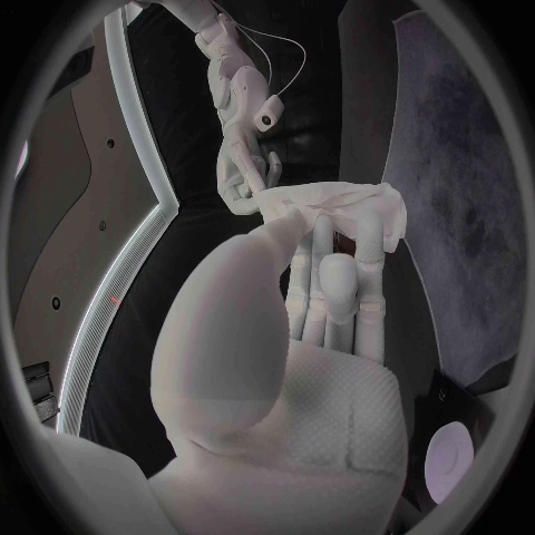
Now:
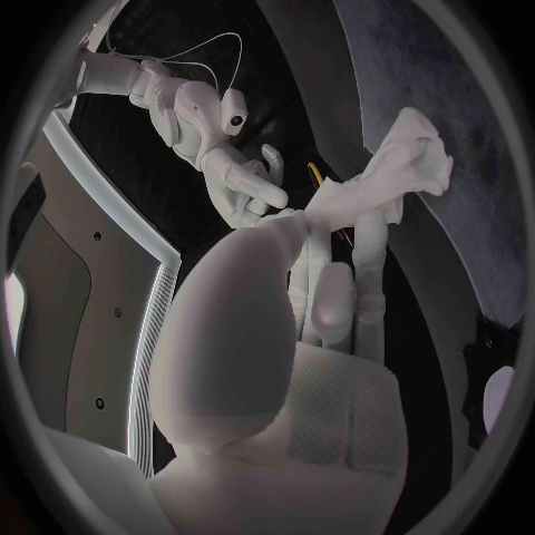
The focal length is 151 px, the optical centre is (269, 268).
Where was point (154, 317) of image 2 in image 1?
[135, 248]
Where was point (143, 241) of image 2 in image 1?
[150, 173]
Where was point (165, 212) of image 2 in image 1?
[181, 158]
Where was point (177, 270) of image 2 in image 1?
[171, 218]
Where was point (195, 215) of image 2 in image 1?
[207, 177]
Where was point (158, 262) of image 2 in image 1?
[157, 201]
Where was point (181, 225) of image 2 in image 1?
[190, 179]
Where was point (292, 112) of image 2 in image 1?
[328, 136]
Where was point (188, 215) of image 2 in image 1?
[201, 174]
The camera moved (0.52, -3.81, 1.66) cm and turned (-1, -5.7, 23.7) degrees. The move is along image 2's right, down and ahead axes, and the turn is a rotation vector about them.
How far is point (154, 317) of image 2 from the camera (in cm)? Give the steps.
In image 1: (135, 248)
Lens distortion: too large to triangulate
Depth: about 112.2 cm
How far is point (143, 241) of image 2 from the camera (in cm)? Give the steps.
In image 1: (150, 173)
Lens distortion: too large to triangulate
Depth: about 114.6 cm
